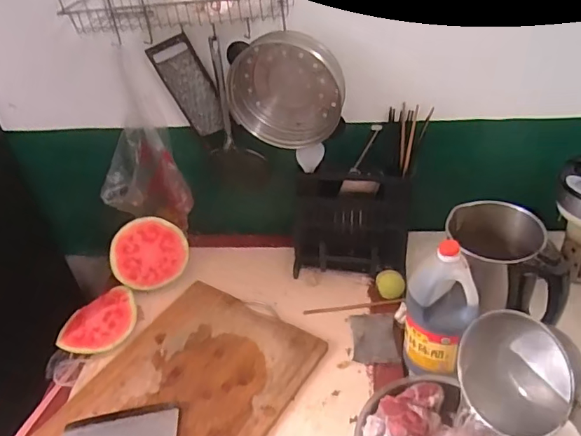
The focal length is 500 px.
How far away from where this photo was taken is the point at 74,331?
1.02 metres

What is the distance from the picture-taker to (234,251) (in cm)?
125.1

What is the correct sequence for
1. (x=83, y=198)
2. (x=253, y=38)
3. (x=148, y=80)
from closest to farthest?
(x=253, y=38) → (x=148, y=80) → (x=83, y=198)

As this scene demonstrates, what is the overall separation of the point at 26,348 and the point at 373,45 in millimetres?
1329

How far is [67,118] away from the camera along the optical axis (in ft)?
3.72

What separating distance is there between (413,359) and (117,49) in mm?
832

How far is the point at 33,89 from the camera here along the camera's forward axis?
109.6cm

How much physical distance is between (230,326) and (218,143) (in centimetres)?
40.4

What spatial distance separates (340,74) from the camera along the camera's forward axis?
3.136ft

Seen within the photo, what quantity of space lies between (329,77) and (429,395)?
595 millimetres

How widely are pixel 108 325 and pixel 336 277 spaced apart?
0.51 meters

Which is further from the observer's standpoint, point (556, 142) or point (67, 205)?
point (67, 205)

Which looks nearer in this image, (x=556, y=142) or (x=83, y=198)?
(x=556, y=142)

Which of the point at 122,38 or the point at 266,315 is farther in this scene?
the point at 266,315

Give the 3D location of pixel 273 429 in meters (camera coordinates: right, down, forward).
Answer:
(-0.030, 0.375, 0.881)

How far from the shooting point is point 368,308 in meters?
1.06

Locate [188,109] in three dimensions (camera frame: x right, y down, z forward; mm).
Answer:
(-219, -235, 1071)

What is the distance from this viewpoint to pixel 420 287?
2.624ft

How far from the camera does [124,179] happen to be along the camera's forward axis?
1194 millimetres

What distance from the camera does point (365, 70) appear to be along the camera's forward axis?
1.00 metres

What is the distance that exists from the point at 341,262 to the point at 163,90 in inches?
21.86

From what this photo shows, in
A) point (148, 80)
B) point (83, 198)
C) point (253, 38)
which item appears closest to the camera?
point (253, 38)

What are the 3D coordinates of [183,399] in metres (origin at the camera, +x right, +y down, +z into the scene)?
(-0.203, 0.346, 0.947)
